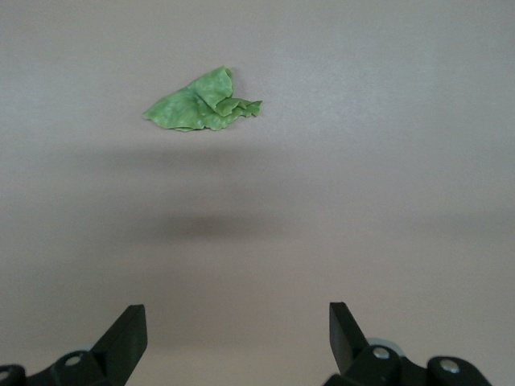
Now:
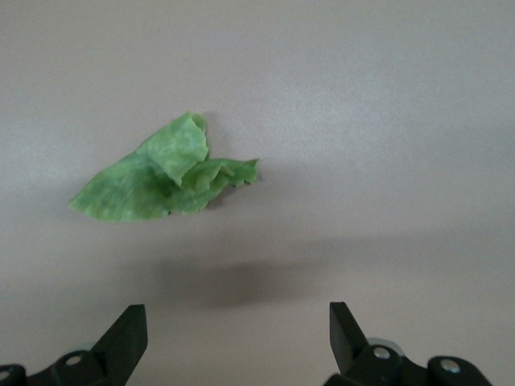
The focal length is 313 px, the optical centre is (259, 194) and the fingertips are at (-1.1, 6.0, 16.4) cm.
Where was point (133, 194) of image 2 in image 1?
[185, 112]
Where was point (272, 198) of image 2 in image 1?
[268, 128]
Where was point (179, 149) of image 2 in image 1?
[215, 88]
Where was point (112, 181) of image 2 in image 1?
[171, 103]
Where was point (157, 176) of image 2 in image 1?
[198, 104]
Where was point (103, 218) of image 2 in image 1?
[164, 125]
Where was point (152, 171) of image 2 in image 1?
[196, 100]
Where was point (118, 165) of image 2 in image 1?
[175, 94]
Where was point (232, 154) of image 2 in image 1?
[245, 97]
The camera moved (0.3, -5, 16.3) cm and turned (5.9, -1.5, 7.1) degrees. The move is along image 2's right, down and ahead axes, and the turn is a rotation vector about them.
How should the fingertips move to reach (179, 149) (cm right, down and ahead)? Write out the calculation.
Same point in image 1: (215, 88)
Lens distortion: small
Without the rotation = (215, 88) rotated by (-5.9, 1.5, -7.1) degrees = (214, 129)
Shift in x = 214 - 179 = 35 px
Pixels from centre = 214 - 259 = -45 px
Depth = (focal length * move right - pixels from centre * move ahead) / shift = (313 * 0.3 - (-45) * 16.3) / 35 = (93.9 - (-733.5)) / 35 = 827.4 / 35 = 23.6 cm
Right of the camera = (x - centre x) * depth / focal length = (179 - 259) * 23.6 / 313 = -6.0 cm
Down from the camera = (y - centre y) * depth / focal length = (149 - 194) * 23.6 / 313 = -3.4 cm
Offset = (right, down, depth) - fingertips = (-6.0, -3.4, 23.6) - (-1.1, 6.0, 16.4) = (-4.9, -9.4, 7.2) cm
Between the fingers? no
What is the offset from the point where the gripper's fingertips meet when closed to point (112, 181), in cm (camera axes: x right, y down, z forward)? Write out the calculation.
Same point in image 1: (171, 103)
Lens distortion: small
Without the rotation = (171, 103) rotated by (-5.9, 1.5, -7.1) degrees = (173, 148)
Shift in x = 173 - 112 = 61 px
Pixels from centre = 173 - 259 = -86 px
Depth = (focal length * move right - pixels from centre * move ahead) / shift = (313 * 0.3 - (-86) * 16.3) / 61 = (93.9 - (-1401.8)) / 61 = 1495.7 / 61 = 24.5 cm
Right of the camera = (x - centre x) * depth / focal length = (112 - 259) * 24.5 / 313 = -11.5 cm
Down from the camera = (y - centre y) * depth / focal length = (181 - 194) * 24.5 / 313 = -1.0 cm
Offset = (right, down, depth) - fingertips = (-11.5, -1.0, 24.5) - (-1.1, 6.0, 16.4) = (-10.4, -7.0, 8.1) cm
Between the fingers? no
